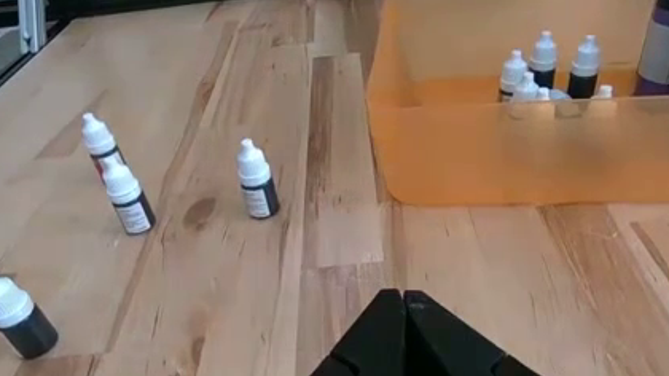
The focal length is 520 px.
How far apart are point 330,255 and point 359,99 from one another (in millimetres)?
180

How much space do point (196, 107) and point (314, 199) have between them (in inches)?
7.06

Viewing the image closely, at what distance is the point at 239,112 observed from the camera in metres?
0.427

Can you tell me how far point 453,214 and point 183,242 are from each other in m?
0.155

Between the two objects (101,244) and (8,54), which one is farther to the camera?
(8,54)

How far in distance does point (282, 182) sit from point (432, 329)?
0.262m

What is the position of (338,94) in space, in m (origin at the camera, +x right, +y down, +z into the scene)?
(0.004, -0.076, 0.432)

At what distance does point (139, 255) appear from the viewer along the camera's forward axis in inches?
11.63

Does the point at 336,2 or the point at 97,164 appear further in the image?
the point at 336,2

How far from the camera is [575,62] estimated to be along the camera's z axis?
0.354 meters

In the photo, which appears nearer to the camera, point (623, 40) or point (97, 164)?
point (97, 164)

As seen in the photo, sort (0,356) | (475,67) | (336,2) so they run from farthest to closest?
(336,2) > (475,67) > (0,356)

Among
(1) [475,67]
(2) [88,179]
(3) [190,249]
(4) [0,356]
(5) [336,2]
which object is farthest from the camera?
(5) [336,2]

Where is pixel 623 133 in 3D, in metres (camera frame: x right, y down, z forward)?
(0.142, -0.027, 0.249)

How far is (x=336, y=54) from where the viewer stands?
498 millimetres

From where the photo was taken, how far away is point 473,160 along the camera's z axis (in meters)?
0.270

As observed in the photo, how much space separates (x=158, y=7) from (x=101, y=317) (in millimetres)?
549

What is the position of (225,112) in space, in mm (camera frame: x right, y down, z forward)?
(-88, -61, 430)

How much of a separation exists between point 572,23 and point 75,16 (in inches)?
24.01

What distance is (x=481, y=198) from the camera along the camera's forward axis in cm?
28.8

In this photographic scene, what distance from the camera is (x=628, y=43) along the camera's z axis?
0.390 metres

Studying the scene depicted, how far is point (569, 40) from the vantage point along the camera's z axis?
394 millimetres

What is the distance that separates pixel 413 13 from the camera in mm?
395
